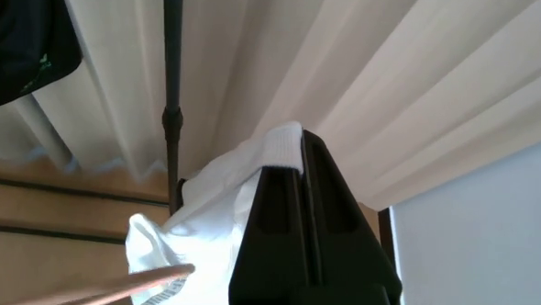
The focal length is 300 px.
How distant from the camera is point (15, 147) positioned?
1.020m

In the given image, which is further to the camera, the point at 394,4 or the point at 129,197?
the point at 129,197

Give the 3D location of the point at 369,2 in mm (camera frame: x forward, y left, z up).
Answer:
(450, -152, 229)

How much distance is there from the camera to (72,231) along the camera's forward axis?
1.046 metres

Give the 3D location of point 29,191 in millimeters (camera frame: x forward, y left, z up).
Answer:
(1061, 866, -140)

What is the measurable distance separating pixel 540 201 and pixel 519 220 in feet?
0.236

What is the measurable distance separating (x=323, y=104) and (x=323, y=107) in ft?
0.056

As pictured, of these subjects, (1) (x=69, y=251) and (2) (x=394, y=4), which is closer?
(2) (x=394, y=4)

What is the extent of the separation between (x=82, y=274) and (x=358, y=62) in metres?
1.086

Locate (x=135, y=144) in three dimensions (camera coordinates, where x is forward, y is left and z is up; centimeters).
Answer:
(101.0, 46.0, 2.7)

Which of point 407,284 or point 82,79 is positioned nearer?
point 82,79

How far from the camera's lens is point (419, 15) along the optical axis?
0.464 m

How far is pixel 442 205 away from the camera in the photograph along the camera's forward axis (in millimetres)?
1051

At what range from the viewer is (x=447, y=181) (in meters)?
1.037

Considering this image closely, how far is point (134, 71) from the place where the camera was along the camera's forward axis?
2.195ft

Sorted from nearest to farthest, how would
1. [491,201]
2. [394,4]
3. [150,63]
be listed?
[394,4] < [150,63] < [491,201]

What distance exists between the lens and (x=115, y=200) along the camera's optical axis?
3.729 feet

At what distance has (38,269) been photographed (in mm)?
969

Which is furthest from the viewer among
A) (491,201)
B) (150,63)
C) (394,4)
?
(491,201)

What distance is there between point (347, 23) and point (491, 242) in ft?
2.673

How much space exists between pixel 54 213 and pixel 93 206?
0.407ft

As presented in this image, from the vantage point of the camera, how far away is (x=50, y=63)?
0.600 metres

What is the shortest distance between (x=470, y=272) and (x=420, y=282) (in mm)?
221
